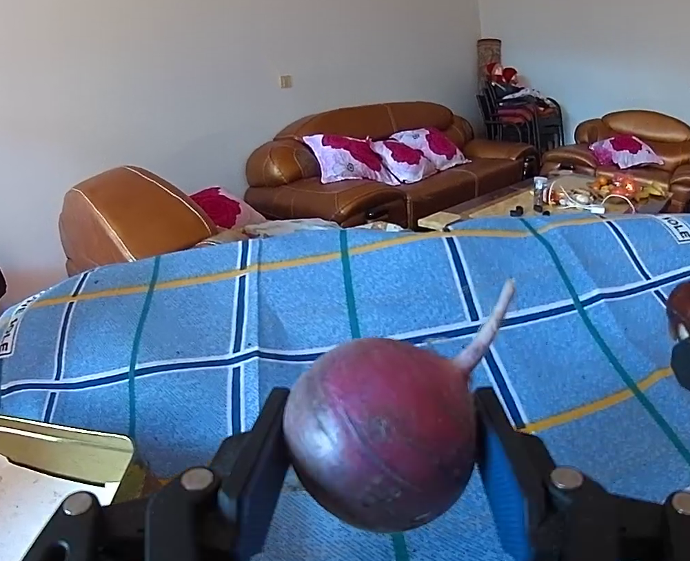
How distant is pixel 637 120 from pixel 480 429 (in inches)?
153.58

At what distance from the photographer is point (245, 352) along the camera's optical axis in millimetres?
260

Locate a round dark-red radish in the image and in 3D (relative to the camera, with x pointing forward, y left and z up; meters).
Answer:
[378,433], at (0.084, -0.007, -0.032)

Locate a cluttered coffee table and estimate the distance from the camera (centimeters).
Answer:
(574, 196), 161.7 centimeters

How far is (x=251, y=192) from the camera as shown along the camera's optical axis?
2544 mm

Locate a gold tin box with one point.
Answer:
(9, 440)

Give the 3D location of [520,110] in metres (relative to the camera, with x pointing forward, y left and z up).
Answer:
(3.381, -1.563, 1.565)

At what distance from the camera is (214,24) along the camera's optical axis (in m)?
2.19

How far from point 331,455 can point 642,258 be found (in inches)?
12.74

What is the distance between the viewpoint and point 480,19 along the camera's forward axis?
3.78 m

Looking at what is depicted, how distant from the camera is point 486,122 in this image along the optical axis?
3.75 metres

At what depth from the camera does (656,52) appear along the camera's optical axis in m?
2.63

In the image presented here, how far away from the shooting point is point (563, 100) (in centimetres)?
348.8

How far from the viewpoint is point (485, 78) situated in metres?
3.78

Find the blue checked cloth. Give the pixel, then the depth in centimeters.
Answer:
(326,316), 27.8 centimeters

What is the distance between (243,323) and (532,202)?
1.68 meters

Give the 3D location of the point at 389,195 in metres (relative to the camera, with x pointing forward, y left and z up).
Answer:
(2.189, -0.233, 0.450)

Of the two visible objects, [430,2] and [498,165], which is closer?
[498,165]

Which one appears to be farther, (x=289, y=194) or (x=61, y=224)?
(x=289, y=194)

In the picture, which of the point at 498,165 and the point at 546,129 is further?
the point at 546,129

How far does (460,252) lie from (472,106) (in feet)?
13.89
